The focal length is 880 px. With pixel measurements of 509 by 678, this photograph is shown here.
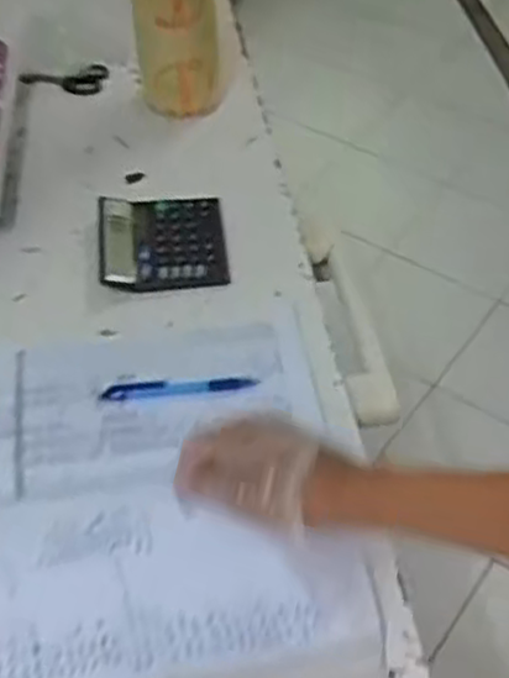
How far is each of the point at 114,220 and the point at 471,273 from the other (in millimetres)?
1257

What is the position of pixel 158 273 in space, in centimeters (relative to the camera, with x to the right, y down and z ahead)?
(-9.3, -6.2, 88.7)

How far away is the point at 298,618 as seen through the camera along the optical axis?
0.63m

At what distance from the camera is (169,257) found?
89.5 cm

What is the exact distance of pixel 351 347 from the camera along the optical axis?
0.86 metres

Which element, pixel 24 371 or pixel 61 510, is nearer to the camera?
pixel 61 510

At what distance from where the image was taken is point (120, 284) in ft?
2.87

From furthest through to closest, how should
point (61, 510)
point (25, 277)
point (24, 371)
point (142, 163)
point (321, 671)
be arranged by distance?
point (142, 163)
point (25, 277)
point (24, 371)
point (61, 510)
point (321, 671)

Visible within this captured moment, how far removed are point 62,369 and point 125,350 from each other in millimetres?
59

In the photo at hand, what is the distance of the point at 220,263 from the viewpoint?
0.89m

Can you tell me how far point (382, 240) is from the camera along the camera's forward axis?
199.8 centimetres

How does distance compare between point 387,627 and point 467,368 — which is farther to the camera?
point 467,368

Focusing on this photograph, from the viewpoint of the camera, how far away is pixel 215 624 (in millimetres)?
627

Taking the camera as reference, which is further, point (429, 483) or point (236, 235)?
point (236, 235)

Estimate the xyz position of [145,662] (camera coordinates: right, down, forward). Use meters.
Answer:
(-0.078, 0.231, 0.616)

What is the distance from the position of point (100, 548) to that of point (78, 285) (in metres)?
0.30

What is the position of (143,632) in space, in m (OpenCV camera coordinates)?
(-0.080, 0.212, 0.624)

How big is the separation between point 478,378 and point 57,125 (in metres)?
1.11

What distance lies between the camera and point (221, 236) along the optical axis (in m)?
0.92

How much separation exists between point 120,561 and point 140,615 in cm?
4.3

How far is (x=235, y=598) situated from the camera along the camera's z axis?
0.64 metres

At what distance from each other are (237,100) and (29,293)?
1.096ft

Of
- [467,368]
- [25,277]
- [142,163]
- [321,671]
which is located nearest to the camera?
[321,671]
